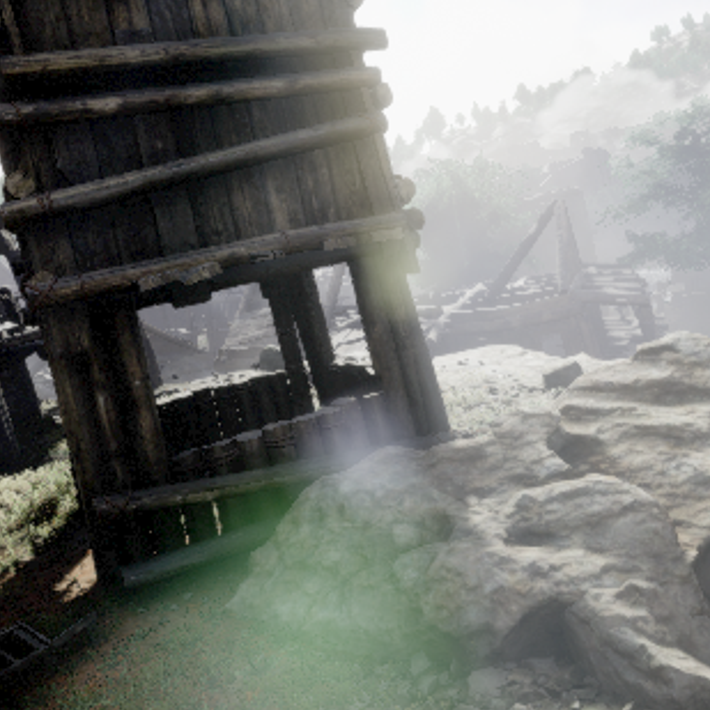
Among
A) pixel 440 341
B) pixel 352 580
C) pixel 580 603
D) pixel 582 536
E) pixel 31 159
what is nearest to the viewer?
pixel 580 603

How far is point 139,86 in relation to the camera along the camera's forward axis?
6.79 m

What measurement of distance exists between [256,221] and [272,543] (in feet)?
10.1

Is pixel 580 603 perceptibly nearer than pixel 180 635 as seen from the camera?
Yes

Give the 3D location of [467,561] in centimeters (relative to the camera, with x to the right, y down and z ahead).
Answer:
(76, 138, 490)

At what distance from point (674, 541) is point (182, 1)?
6272mm

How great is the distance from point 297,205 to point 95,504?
3411 mm

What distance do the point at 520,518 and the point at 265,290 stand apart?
6443 millimetres

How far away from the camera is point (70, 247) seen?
659 cm

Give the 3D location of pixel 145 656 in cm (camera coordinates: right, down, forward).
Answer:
(-158, 230, 571)

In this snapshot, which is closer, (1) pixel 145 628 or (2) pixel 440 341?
(1) pixel 145 628

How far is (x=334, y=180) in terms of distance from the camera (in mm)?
7599

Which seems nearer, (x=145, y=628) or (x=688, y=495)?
(x=688, y=495)

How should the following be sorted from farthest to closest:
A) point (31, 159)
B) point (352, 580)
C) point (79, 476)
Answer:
point (79, 476) > point (31, 159) > point (352, 580)

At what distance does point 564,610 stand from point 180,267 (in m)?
4.37

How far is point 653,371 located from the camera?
6.22 meters

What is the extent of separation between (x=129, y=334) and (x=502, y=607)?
4.13 m

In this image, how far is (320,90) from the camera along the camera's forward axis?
24.2ft

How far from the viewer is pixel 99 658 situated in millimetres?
5945

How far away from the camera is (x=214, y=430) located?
1071cm

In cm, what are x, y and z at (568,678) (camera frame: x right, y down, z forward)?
(130, 195, 438)

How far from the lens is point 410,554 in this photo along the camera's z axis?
5.26m

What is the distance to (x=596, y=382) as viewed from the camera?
20.8ft
